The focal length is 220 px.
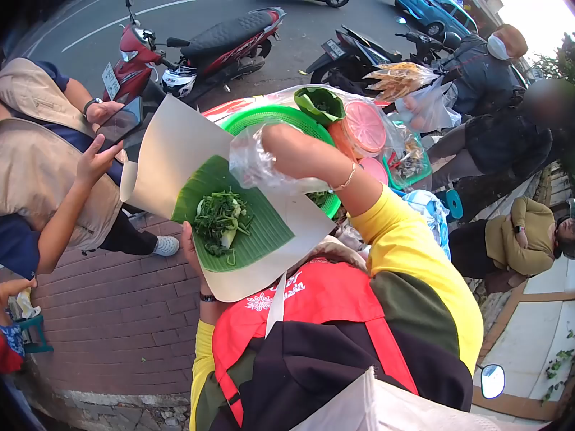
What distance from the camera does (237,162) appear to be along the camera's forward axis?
0.318 metres

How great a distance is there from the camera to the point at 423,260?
0.758 feet

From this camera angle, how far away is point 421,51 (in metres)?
1.591

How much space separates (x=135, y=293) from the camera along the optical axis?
1.142 meters

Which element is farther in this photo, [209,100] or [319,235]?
[209,100]

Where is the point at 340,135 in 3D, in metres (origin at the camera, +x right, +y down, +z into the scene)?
(0.147, -0.224, 0.580)

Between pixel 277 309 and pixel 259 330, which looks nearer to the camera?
pixel 259 330

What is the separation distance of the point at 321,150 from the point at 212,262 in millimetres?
254

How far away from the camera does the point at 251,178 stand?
0.305m

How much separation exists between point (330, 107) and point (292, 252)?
49.2cm

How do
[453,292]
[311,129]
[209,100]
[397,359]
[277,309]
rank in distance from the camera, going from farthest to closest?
[209,100] → [311,129] → [277,309] → [453,292] → [397,359]

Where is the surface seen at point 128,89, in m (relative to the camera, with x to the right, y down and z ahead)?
(-0.894, -0.691, 0.830)

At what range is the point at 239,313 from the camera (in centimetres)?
27.8

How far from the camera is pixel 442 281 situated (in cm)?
18.6

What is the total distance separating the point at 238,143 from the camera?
32.2 cm

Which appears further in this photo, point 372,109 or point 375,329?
point 372,109

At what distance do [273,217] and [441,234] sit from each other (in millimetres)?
472

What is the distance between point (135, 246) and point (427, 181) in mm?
1474

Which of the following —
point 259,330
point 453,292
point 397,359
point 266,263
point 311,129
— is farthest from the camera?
point 311,129

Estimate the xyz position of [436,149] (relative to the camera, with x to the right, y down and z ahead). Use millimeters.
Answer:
(1208, -536, 1439)

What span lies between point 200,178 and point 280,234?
17.7cm

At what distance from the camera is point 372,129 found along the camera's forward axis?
2.033ft

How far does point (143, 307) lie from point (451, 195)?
2386mm
